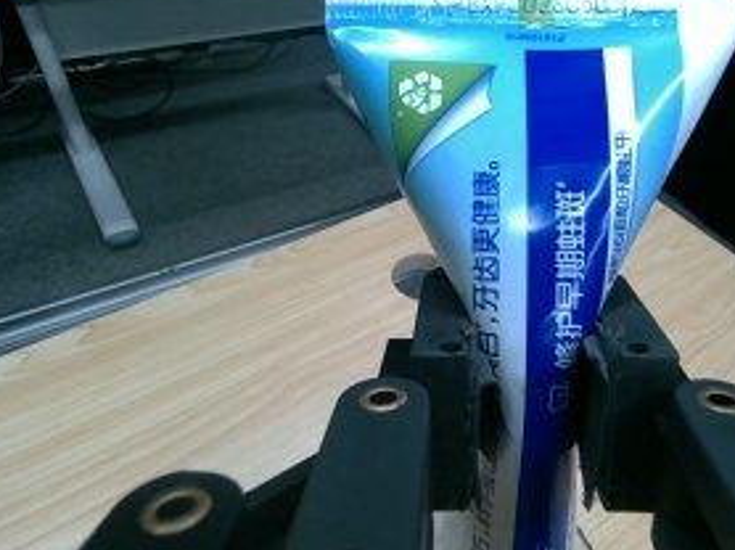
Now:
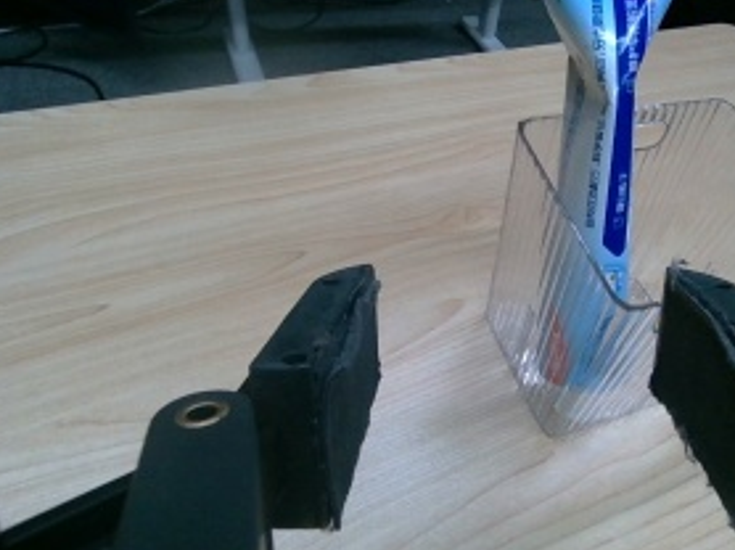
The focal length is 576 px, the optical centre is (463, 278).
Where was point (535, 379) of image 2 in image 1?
out of view
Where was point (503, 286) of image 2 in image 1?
out of view
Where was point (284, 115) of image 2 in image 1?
[48, 399]
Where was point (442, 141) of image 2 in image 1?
[246, 392]
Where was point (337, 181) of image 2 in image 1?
[114, 492]
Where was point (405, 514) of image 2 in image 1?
out of view
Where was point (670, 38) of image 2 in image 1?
hidden
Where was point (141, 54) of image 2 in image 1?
out of view
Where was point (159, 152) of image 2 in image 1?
out of view
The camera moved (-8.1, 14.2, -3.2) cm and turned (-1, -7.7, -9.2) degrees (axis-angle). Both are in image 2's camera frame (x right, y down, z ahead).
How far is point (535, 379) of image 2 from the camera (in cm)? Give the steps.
In image 1: out of view, so can't triangulate
Estimated depth ≈ 25.9 cm
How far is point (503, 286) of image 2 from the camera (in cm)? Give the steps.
In image 1: out of view, so can't triangulate
Estimated depth ≈ 27.2 cm
